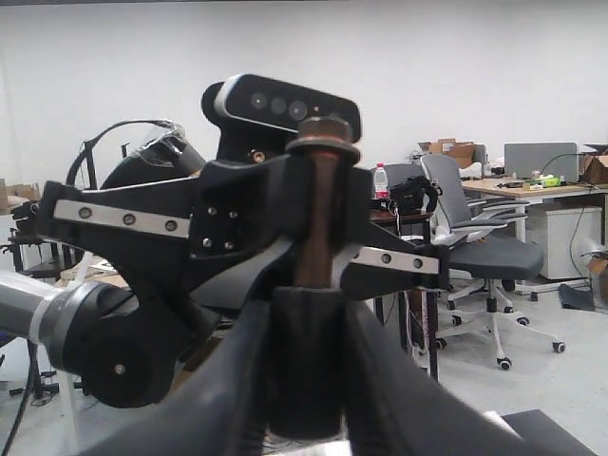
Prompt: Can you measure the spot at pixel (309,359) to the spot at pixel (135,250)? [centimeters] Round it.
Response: 10 cm

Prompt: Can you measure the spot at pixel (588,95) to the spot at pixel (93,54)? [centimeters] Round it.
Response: 453 cm

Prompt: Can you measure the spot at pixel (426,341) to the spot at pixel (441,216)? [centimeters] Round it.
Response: 66 cm

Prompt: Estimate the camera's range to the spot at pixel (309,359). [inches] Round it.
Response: 4 in

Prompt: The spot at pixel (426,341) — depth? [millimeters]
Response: 2412 mm

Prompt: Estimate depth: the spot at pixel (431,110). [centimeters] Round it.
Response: 452 cm

